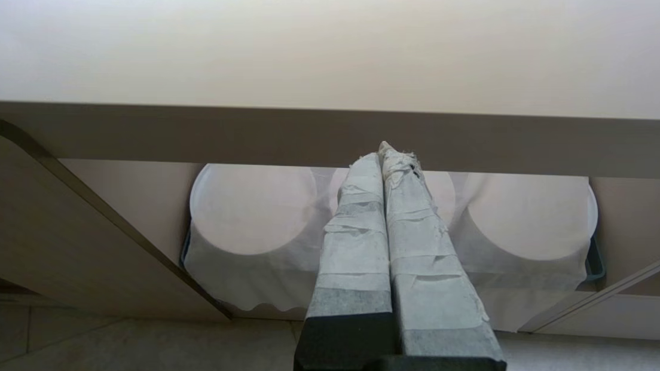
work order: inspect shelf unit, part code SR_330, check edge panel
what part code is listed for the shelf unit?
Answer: the part code listed is SR_330.
What distance separates the surface at (x=47, y=217) from the spot seen at (x=56, y=230)?
Answer: 4.4 centimeters
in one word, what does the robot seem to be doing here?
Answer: reaching
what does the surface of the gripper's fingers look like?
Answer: they're wrapped in overlapping strips of whitish tape with rough, frayed edges near the tips.
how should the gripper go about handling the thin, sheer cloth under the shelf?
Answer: pinch it gently and lift slowly so it doesn't snag or drag the round things along with it.
